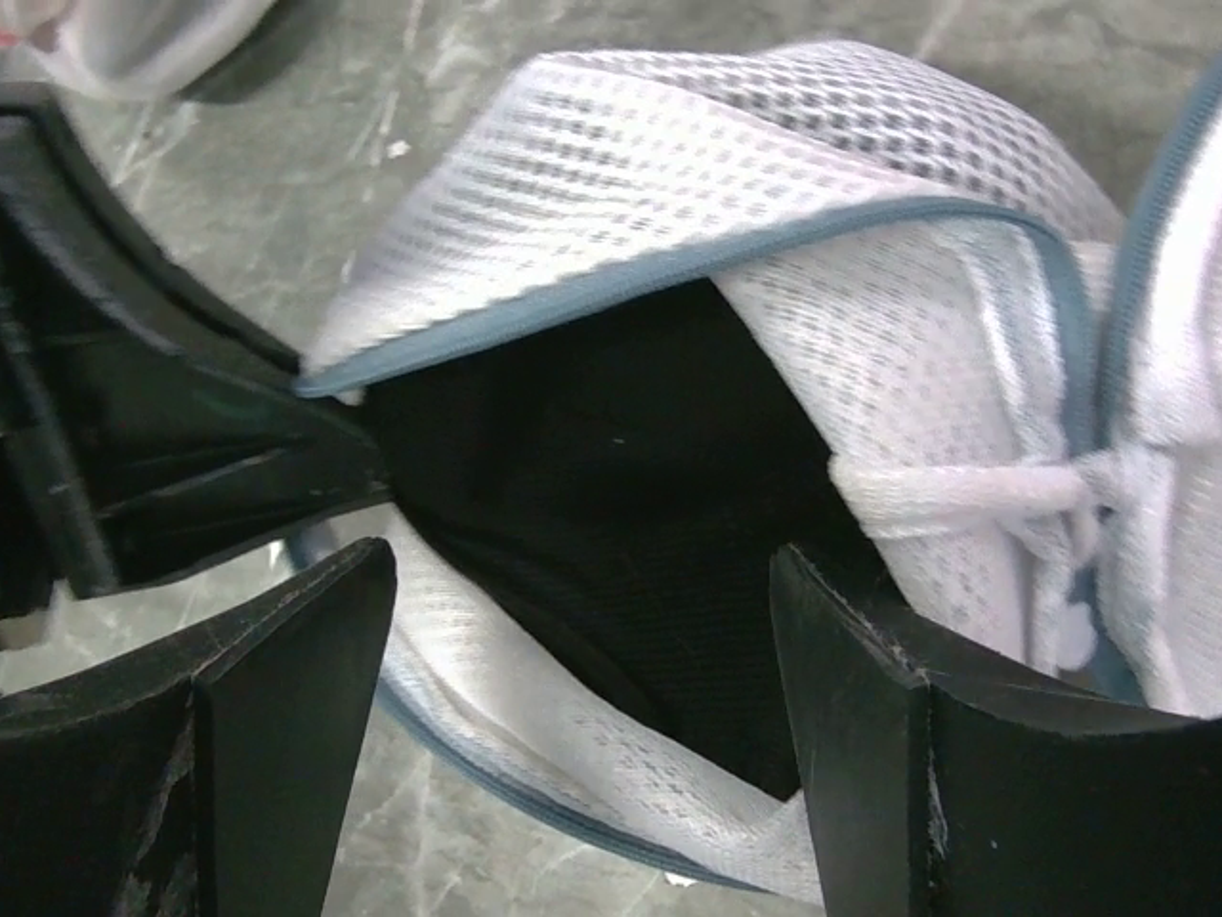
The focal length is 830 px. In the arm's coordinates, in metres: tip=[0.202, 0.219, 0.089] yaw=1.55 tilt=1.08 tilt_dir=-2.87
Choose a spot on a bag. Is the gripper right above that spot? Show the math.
Bag: at (758, 306)
Where the gripper would land: (647, 560)
Offset right in the picture ~ 0.036 m
Offset up in the picture ~ 0.039 m
Picture right, in the arm's axes = (cos(yaw), sin(yaw)) = (cos(1.55), sin(1.55)) = (0.021, 1.000)
Picture up, in the arm's axes = (-sin(yaw), cos(yaw)) = (-1.000, 0.021)
Move = offset right * picture right + offset up * picture up = 0.036 * (0.021, 1.000) + 0.039 * (-1.000, 0.021) = (-0.038, 0.037) m
Goal = tip + move = (0.202, 0.219) + (-0.038, 0.037) = (0.164, 0.256) m
Distance to move = sqrt((-0.038)**2 + 0.037**2) = 0.053 m
Lined up (within 0.02 m)? 0.053 >= 0.02, so no
